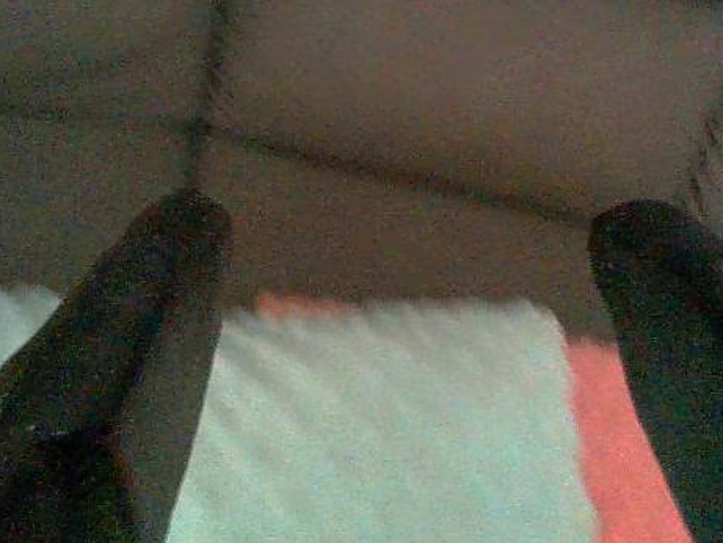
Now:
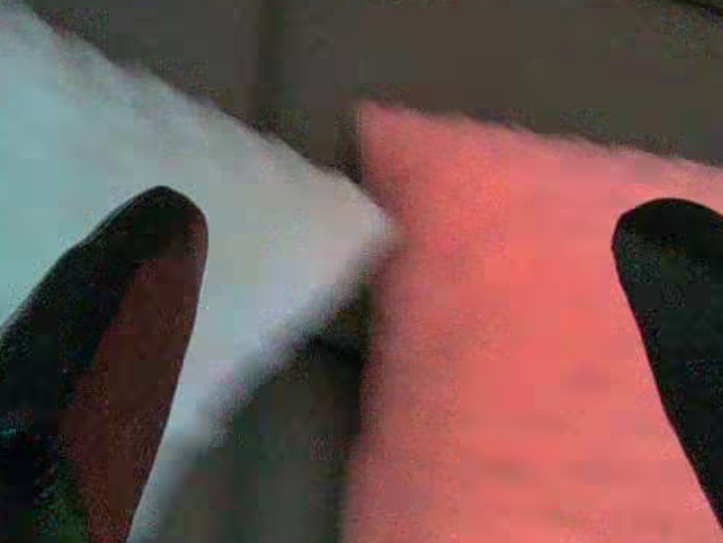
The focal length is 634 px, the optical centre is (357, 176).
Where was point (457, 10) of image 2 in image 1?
[326, 216]
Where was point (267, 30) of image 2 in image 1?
hidden
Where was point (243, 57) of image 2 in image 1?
hidden
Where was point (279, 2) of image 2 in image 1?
hidden
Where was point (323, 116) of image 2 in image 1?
[230, 303]
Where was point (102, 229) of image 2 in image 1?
on the gripper
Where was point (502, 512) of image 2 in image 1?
out of view
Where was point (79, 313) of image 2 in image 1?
on the gripper
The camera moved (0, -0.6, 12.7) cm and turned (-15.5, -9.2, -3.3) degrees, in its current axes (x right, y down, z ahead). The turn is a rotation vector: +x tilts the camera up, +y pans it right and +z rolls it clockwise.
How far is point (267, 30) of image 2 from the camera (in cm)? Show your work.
Match in image 1: hidden, so can't triangulate
Depth by eye ≈ 33.3 cm
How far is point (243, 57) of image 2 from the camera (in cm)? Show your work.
Match in image 1: hidden, so can't triangulate
Depth by eye ≈ 31.8 cm
